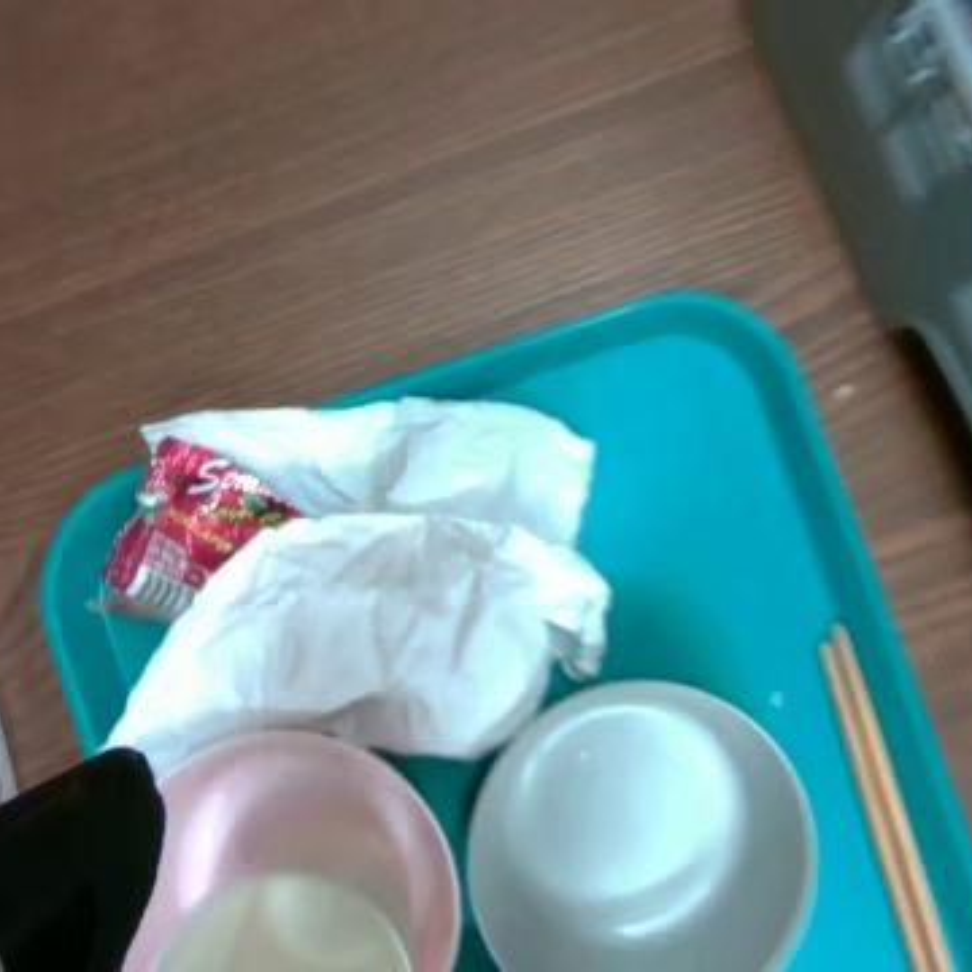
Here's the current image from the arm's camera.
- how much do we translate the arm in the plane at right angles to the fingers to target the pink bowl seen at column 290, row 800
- Move 9.9cm to the left and 15.2cm down.
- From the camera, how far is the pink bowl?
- Looks like 29.5cm.
